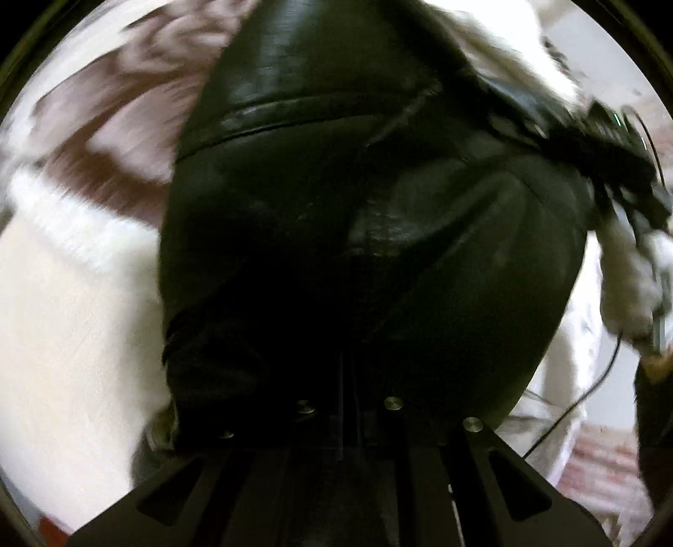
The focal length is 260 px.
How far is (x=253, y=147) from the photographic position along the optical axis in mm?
122

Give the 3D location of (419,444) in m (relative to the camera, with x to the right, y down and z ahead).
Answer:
(0.024, 0.047, 0.063)

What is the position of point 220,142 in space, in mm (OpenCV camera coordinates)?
(-66, -80, 120)

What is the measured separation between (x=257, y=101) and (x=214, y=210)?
0.070 meters

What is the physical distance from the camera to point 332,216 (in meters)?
0.126

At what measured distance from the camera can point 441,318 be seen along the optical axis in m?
0.134

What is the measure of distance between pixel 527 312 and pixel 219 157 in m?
0.212

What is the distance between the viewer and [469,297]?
0.137m

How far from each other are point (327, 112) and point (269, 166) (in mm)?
46

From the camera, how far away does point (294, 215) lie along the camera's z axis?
12.4 cm

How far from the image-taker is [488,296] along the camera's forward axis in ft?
0.453

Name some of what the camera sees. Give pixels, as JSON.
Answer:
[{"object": "black jacket", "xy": [370, 235]}]

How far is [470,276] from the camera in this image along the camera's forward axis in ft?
0.451

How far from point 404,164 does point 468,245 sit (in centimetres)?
6.0

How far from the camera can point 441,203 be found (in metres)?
0.133
